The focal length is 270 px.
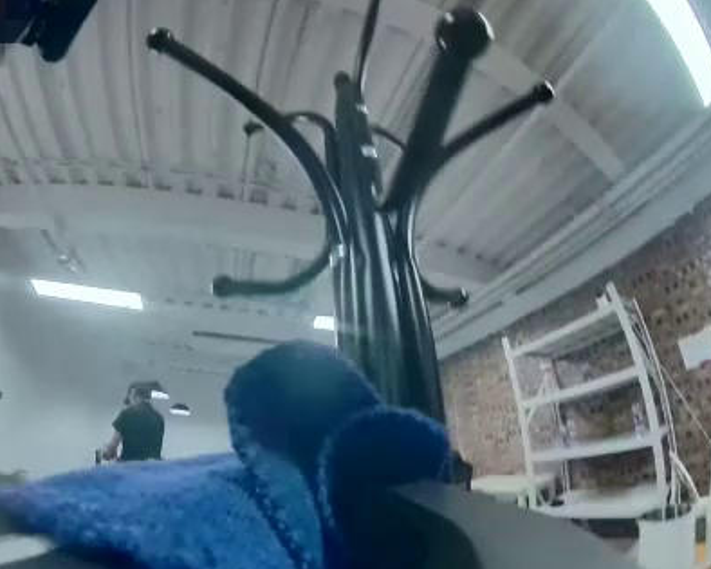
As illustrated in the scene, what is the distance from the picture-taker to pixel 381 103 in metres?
1.570

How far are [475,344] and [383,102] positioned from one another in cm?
288.7

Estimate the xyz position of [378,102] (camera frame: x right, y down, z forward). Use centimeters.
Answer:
(15.8, -111.9, 156.0)

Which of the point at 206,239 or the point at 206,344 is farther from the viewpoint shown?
the point at 206,344

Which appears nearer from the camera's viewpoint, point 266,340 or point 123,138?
point 123,138

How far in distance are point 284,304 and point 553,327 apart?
10.143ft

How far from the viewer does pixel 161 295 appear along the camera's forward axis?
306.7 centimetres

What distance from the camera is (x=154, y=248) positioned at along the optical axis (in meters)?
2.361

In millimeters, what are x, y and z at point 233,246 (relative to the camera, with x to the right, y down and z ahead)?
(-956, -321, 2039)

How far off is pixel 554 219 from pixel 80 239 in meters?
4.832

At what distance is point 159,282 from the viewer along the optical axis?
2.843 m

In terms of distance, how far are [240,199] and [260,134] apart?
23.95 inches

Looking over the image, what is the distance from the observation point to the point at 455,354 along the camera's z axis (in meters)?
3.596

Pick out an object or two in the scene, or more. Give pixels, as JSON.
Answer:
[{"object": "cloth", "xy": [260, 535]}, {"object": "pole", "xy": [376, 304]}]

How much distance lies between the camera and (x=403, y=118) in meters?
1.658

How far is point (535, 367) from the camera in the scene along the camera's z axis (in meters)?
2.492

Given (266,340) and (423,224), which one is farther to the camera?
(266,340)

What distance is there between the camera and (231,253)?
8.463 feet
